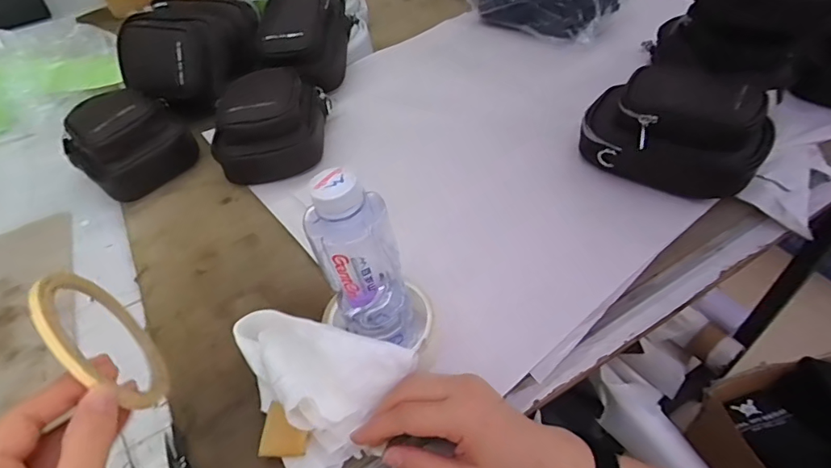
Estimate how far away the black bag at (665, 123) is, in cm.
51.8
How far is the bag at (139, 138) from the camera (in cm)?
61.5
